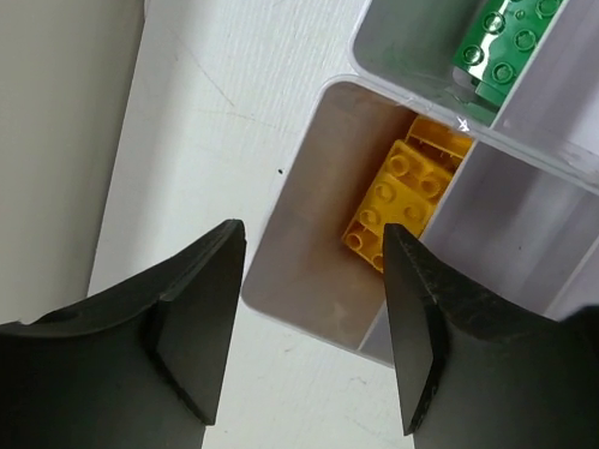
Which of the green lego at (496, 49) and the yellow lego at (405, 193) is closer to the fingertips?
The yellow lego.

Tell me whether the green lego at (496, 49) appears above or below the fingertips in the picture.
Above.

